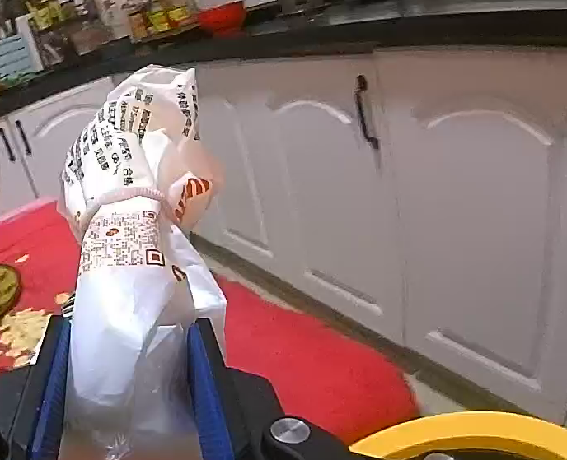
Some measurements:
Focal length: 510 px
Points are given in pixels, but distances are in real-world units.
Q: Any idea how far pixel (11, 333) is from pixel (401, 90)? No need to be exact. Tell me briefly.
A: The distance is about 64 cm.
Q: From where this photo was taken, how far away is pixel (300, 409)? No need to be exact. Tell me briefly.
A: That's 32 cm.
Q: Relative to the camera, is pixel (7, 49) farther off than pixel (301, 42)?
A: yes
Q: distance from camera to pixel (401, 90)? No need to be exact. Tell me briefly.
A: Approximately 75 cm.
